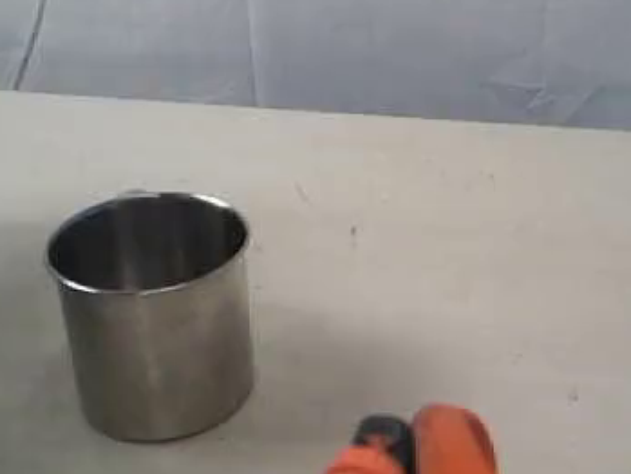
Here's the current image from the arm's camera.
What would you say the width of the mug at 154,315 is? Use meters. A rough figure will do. Best guess: 0.08 meters.
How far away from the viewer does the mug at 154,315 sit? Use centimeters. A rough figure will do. Around 36 centimeters.
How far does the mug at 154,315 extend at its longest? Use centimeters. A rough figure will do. 12 centimeters or so.
